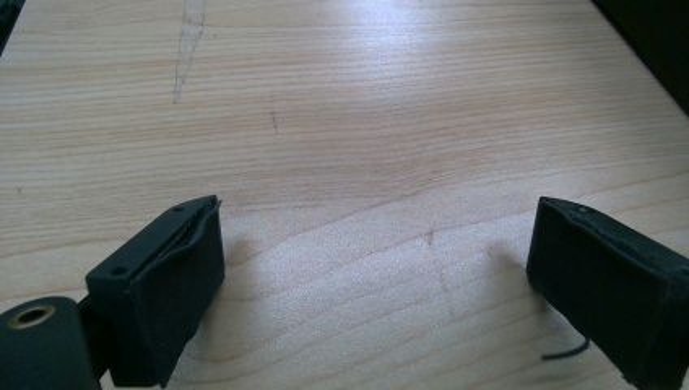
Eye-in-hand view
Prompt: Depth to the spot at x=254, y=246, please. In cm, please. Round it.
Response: ~10 centimeters

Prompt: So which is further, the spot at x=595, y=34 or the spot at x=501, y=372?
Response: The spot at x=595, y=34

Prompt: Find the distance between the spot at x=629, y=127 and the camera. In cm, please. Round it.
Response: ~12 centimeters

